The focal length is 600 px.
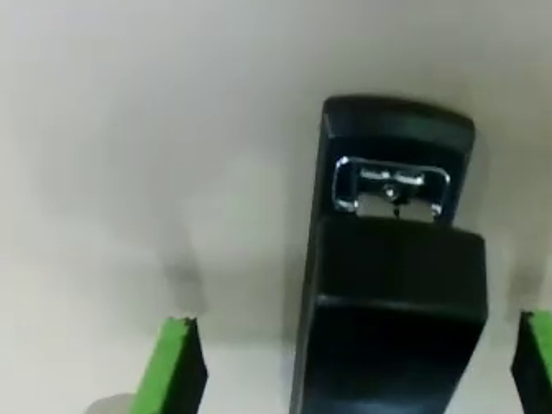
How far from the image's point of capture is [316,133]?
129 millimetres

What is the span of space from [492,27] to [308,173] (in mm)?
52

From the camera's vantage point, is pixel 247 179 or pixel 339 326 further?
pixel 247 179

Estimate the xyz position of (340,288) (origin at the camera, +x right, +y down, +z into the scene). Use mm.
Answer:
(10, 12, 88)

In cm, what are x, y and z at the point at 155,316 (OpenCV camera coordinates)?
(-3.5, 3.2, 16.8)

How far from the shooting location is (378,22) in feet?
0.373

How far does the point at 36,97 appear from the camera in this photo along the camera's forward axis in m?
0.135

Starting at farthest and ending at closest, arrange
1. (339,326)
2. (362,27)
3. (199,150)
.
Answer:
(199,150)
(362,27)
(339,326)

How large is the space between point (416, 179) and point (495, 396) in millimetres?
88

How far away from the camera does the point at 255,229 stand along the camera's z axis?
0.146 meters

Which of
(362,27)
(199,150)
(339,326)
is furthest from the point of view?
(199,150)

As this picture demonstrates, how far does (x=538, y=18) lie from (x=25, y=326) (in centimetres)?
17.3

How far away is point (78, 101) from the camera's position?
5.26 inches

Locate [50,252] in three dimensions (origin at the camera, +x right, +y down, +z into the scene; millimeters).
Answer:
(-65, 13, 161)

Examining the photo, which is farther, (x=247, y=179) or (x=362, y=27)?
(x=247, y=179)

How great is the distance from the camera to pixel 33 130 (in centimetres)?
14.0

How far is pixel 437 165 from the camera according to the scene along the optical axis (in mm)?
120

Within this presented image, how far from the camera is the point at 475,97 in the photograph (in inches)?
4.69

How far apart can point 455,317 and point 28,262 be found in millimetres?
127

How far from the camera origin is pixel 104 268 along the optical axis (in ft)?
0.529

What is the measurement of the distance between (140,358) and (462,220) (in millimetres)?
107

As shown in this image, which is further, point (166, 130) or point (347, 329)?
point (166, 130)
